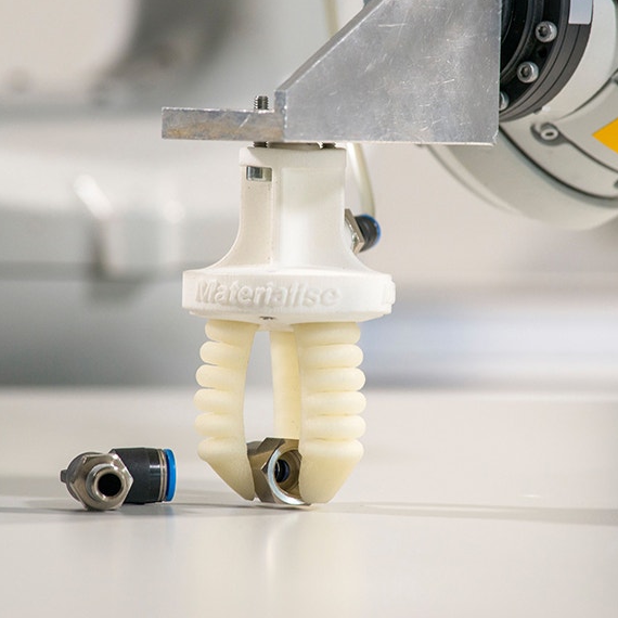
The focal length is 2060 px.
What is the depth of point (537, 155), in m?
0.510
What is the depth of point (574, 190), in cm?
52.5
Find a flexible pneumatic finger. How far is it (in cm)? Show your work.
Position in the image: (329, 407)
Endpoints: (326, 500), (331, 322)
Size in pixels = √((331 − 326)² + (500 − 322)²) = 178 px
Physical size ≈ 3.8 cm
Depth = focal length × physical size ÷ size in pixels = 2060 × 3.8 ÷ 178 = 44.0 cm
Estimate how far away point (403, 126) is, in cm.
43.9
